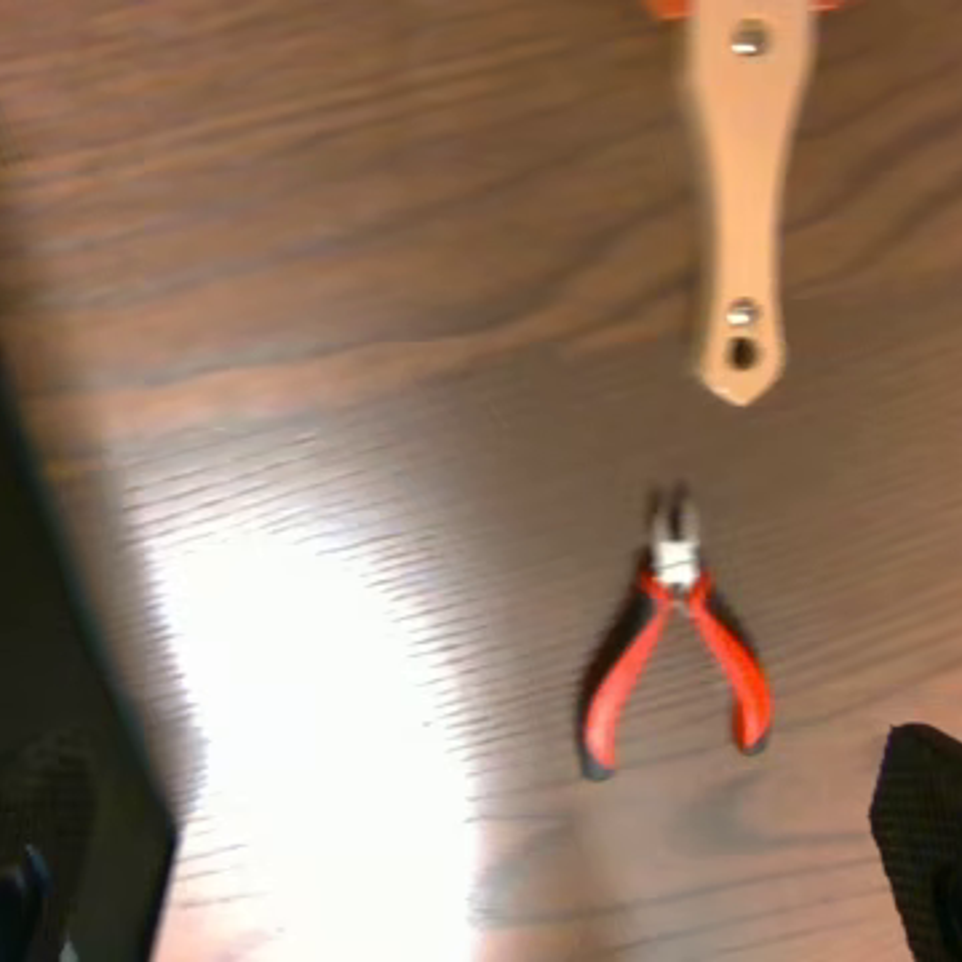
If the photo is cropped starting at the upper edge, would the pliers seen at <674, 578> be removed before the beige tool handle seen at <768, 68>?
no
For a loop over y counting down from height-1 in top-left-origin pixel coordinates, which is reached first, the beige tool handle seen at <768, 68> or the pliers seen at <674, 578>?
the pliers
Does the left side of the frame lie nearer to the pliers seen at <674, 578> than the right side does?
no
